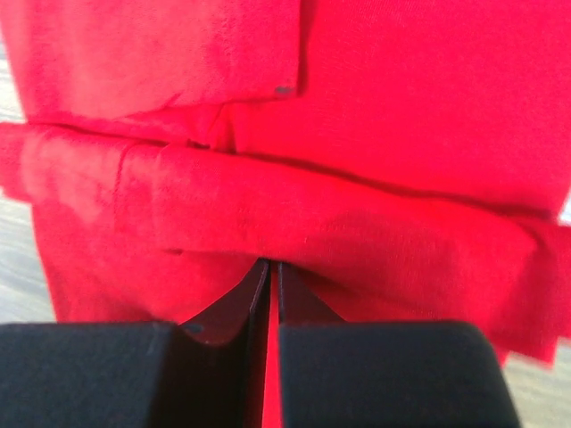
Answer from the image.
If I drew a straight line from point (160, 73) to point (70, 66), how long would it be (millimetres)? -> Best guess: 52 mm.
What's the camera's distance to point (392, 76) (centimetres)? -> 10.4 cm.
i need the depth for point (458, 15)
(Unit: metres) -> It's about 0.093 m away.
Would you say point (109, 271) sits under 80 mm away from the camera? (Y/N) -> N.
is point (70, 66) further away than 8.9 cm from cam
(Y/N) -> Y.
